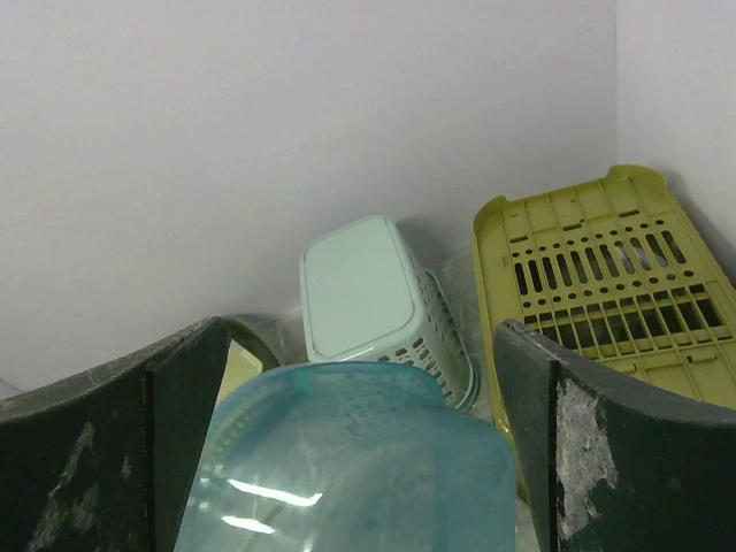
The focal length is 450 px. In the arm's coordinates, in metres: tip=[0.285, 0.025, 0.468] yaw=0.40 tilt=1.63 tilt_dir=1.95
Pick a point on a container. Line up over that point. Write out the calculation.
Container: at (372, 305)
Spot straight below the gripper: (518, 537)
Gap right in the image ~ -0.122 m
Gap up in the image ~ 0.260 m
Image right, in the arm's axes = (cos(yaw), sin(yaw)) = (cos(0.40), sin(0.40)) = (0.921, 0.389)
Image up, in the arm's axes = (-sin(yaw), cos(yaw)) = (-0.389, 0.921)
Move = gap right * image right + gap up * image up = -0.122 * (0.921, 0.389) + 0.260 * (-0.389, 0.921) = (-0.214, 0.192) m
New position = tip + move = (0.285, 0.025) + (-0.214, 0.192) = (0.071, 0.217) m
Distance to move = sqrt((-0.214)**2 + 0.192**2) = 0.288 m
Lined up before the move (within 0.02 m)? 0.288 >= 0.02, so no
